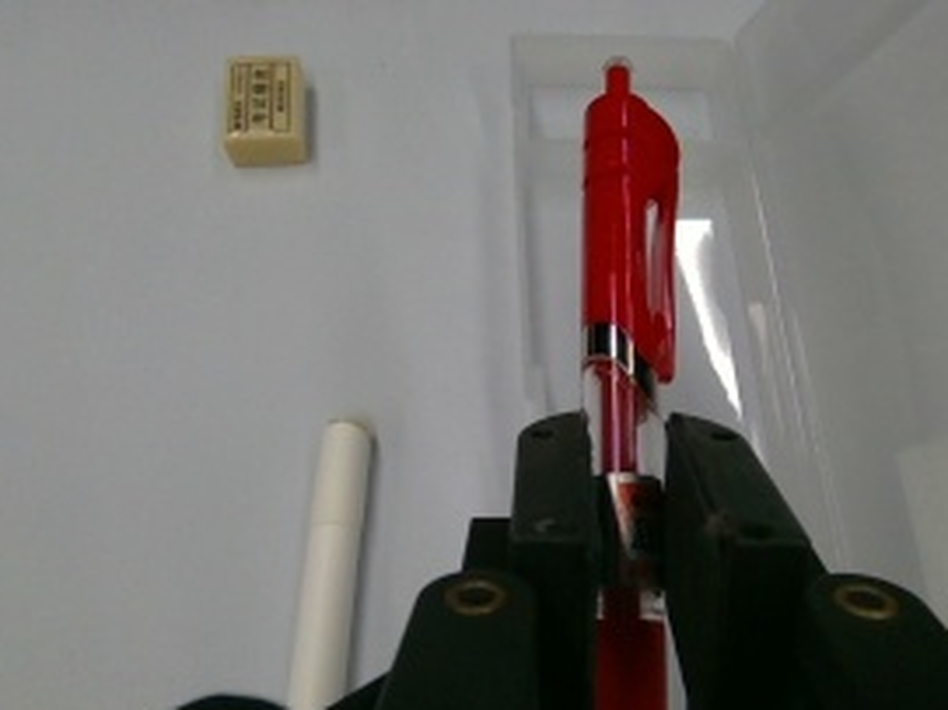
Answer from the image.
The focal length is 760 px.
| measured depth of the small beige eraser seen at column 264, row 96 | 23.1 cm |
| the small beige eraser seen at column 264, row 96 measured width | 2.2 cm |
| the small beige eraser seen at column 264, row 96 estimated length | 3.4 cm |
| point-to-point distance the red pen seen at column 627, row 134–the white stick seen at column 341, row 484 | 11.9 cm |
